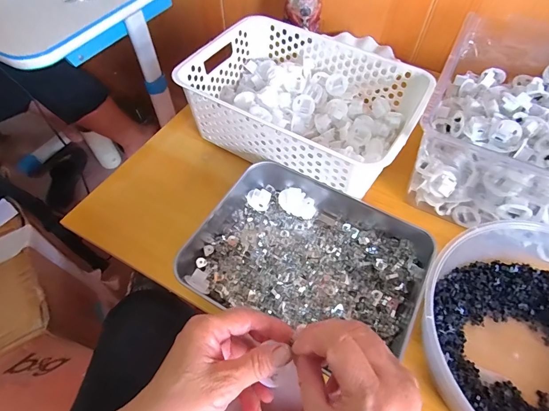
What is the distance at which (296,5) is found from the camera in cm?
62.2

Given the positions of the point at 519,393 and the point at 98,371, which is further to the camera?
the point at 98,371

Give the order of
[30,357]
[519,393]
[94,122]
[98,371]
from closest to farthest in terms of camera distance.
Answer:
[519,393] → [98,371] → [30,357] → [94,122]

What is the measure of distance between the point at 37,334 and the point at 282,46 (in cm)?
54.4

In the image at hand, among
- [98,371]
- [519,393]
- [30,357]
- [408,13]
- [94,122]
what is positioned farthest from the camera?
[94,122]

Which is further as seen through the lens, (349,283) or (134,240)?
(134,240)

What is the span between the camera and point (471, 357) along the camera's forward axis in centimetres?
35.6

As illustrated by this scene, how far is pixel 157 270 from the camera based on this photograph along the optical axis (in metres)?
0.544

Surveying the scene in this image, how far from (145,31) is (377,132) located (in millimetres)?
542

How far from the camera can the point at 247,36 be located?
538mm

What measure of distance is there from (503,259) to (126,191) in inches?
20.62

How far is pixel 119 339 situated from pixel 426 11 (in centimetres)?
71.5

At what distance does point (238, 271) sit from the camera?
408 mm

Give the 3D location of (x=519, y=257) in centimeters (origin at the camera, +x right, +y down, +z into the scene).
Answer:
(29.8, 6.3, 40.8)

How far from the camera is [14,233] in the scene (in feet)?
1.692

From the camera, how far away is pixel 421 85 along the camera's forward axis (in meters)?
0.464

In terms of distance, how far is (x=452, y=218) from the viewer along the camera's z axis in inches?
17.75

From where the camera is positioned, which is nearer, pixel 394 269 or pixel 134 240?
pixel 394 269

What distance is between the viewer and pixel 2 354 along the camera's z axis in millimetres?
422

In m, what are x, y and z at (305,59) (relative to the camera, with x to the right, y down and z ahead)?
(0.049, -0.234, 0.535)

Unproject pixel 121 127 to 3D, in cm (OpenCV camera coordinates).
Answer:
(-50.3, -25.7, 109.8)

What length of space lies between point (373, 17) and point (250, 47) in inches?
10.56

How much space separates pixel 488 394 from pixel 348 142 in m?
0.339
